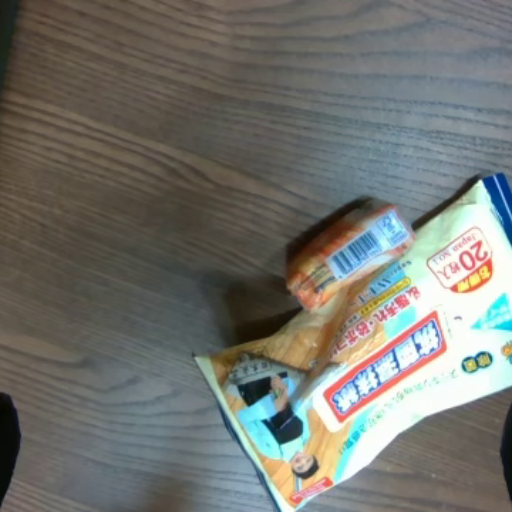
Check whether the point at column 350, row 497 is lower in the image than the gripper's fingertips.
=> yes
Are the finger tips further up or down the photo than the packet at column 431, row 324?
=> down
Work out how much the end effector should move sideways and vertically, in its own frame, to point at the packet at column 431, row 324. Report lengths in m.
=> 0.109 m right, 0.088 m down
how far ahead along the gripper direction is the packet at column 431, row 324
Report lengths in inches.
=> 6.4 in
